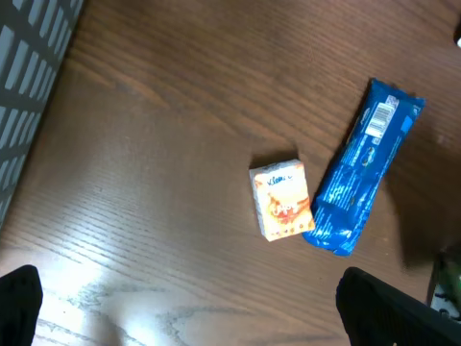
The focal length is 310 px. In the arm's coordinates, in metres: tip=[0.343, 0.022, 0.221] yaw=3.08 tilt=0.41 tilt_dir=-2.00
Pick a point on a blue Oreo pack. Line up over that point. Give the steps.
Blue Oreo pack: pixel (391, 110)
Where the gripper would land: (151, 189)
Gap right in the image: about 0.242 m
Gap up in the image: about 0.085 m
Image right, in the arm's axes = (cos(yaw), sin(yaw)) = (cos(3.08), sin(3.08)) = (-0.998, 0.062)
Image up, in the arm's axes = (-sin(yaw), cos(yaw)) = (-0.062, -0.998)
Move = gap right * image right + gap up * image up = 0.242 * (-0.998, 0.062) + 0.085 * (-0.062, -0.998) = (-0.247, -0.070) m
Target = tip + move = (0.343, 0.022) + (-0.247, -0.070) = (0.096, -0.048) m
Length of the move = sqrt((-0.247)^2 + (-0.070)^2) = 0.257 m
Lined up to begin with (within 0.02 m)? 0.257 >= 0.02, so no
